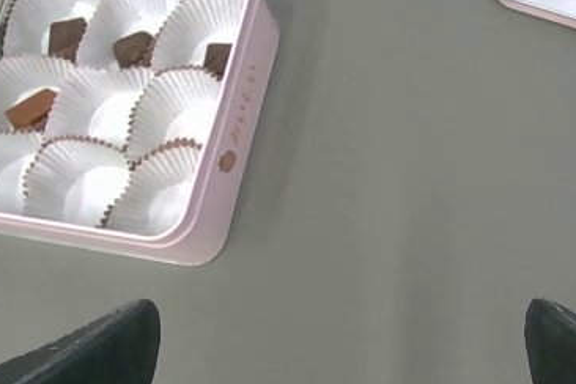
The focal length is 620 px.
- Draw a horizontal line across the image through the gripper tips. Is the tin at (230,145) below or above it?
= above
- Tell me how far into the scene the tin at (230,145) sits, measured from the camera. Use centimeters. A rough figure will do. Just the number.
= 36
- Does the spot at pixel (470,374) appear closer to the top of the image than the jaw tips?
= no
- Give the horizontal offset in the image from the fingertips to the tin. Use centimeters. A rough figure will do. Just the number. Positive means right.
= -7
